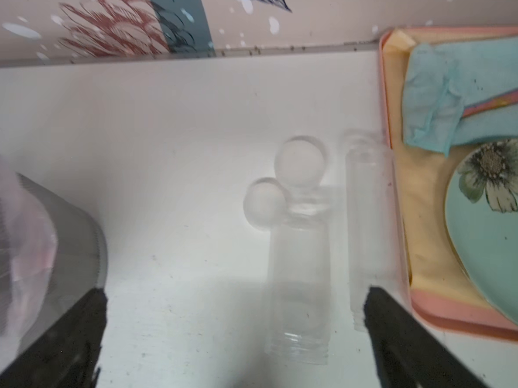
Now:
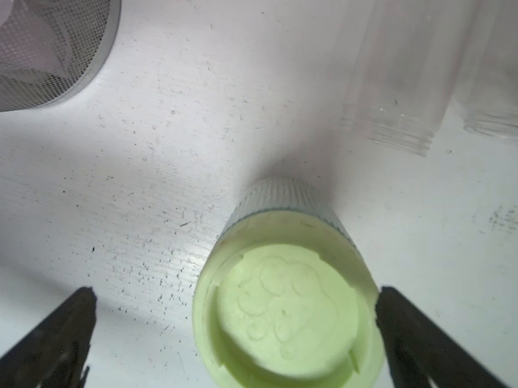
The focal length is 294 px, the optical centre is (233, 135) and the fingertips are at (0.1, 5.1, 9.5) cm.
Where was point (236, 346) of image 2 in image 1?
out of view
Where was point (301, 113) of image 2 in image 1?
[243, 337]
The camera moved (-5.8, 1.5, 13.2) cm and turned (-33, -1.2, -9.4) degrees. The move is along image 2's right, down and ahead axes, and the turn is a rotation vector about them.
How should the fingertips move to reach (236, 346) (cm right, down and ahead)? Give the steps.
Same point in image 1: out of view, so can't triangulate
Depth ≈ 12.9 cm
Right of the camera ≈ 0.1 cm
Down from the camera ≈ 8.7 cm
From the fingertips = (right, down, depth) - fingertips = (0.1, 8.7, 12.9) - (0.1, 5.1, 9.5) = (0.0, 3.6, 3.4) cm
Is that point where the fingertips would close? no
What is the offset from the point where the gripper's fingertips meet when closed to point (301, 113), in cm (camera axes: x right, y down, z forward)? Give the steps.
Same point in image 1: (243, 337)
Lens distortion: small
Corrected for the turn = (243, 337) rotated by (33, 1.2, 9.4) degrees = (232, 143)
Shift in x = 232 - 301 = -69 px
Pixels from centre = 232 - 233 = -1 px
Depth = (focal length × move right - pixels from centre × move ahead) / shift = (294 × (-5.8) - (-1) × 13.2) / (-69) = (-1705.2 - (-13.2)) / (-69) = -1692 / (-69) = 24.5 cm
Right of the camera = (x - centre x) × depth / focal length = (301 - 233) × 24.5 / 294 = 5.7 cm
Down from the camera = (y - centre y) × depth / focal length = (113 - 135) × 24.5 / 294 = -1.8 cm
From the fingertips = (right, down, depth) - fingertips = (5.7, -1.8, 24.5) - (0.1, 5.1, 9.5) = (5.6, -6.9, 15.0) cm
Is that point where the fingertips would close? no
